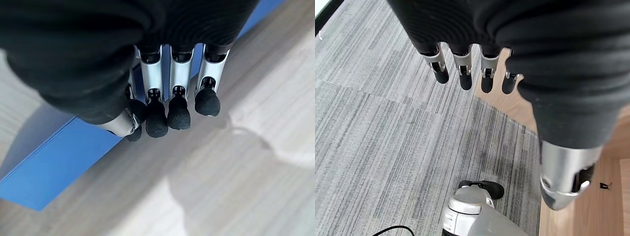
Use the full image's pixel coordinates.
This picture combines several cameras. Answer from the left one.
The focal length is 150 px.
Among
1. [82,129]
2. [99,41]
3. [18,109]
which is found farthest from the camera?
[18,109]

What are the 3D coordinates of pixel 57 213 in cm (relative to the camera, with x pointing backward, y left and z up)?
(-22.4, 13.5, -12.7)

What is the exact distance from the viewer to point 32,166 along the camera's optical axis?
0.442 feet

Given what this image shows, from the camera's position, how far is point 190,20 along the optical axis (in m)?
0.061

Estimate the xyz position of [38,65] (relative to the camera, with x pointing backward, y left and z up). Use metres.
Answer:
(-0.042, 0.030, 0.016)

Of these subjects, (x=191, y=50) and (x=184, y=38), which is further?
(x=191, y=50)

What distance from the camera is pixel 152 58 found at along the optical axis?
0.106 meters

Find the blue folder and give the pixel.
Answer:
[59,166]

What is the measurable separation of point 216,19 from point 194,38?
0.041 ft

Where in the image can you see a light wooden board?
(221, 171)

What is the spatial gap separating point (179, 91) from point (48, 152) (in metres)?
0.123

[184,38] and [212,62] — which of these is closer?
[184,38]

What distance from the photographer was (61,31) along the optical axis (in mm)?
37

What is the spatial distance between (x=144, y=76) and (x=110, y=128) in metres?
0.052

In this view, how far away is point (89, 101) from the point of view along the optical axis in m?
0.056

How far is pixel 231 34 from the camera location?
7.1 cm

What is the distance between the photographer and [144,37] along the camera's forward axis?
6.9 cm

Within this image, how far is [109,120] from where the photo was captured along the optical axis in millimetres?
77
